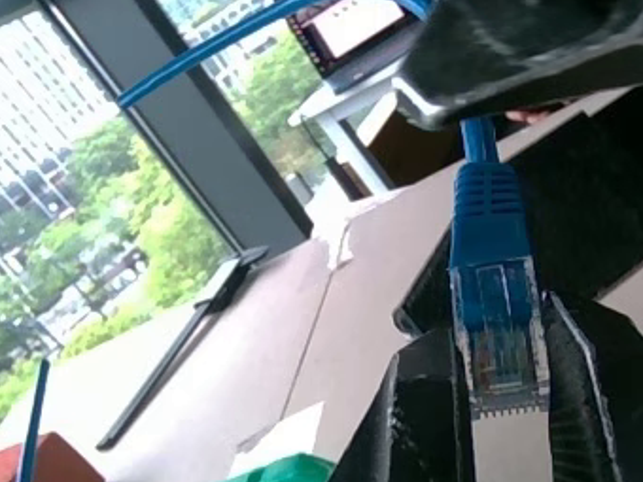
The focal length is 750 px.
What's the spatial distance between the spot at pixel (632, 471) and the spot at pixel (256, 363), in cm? 49.0 centimetres
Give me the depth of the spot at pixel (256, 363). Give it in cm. 53.9 centimetres
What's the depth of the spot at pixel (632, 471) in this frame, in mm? 59 millimetres
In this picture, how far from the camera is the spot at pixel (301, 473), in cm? 23.4 centimetres
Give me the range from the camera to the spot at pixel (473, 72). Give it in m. 0.063 metres
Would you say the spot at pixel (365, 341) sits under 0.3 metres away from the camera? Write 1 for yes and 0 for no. 0
